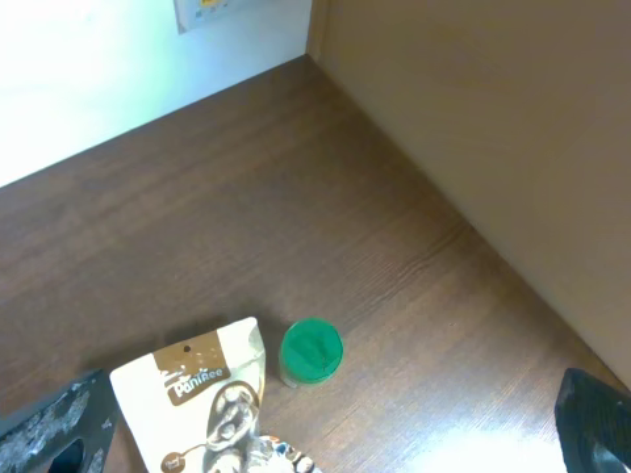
The surface at 224,20 and the surface at 349,432 are 55.8 cm apart.
In this photo, of the surface at 626,164 and the surface at 540,180, the more distant one is the surface at 540,180.
In camera coordinates, the surface at 224,20 has a depth of 58.7 cm.
Between the surface at 276,90 and the surface at 243,425, the object deeper in the scene is the surface at 276,90.
The distance from the camera to the surface at 349,432 is 49.6 cm.
Relative to the camera, the surface at 12,53 sits at a depth of 44.9 cm.
The surface at 540,180 and the surface at 626,164 sit about 10.2 cm from each other.
